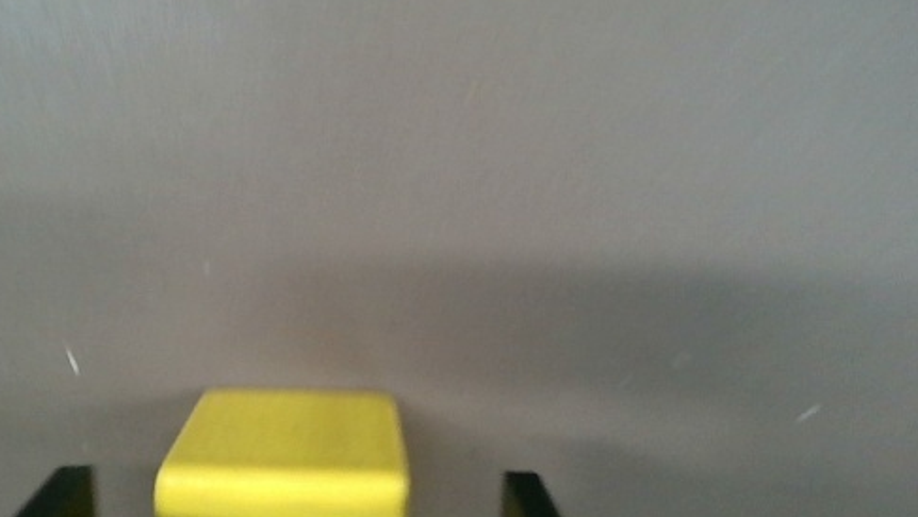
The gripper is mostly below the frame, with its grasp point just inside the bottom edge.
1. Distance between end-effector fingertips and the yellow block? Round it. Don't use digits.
three centimetres
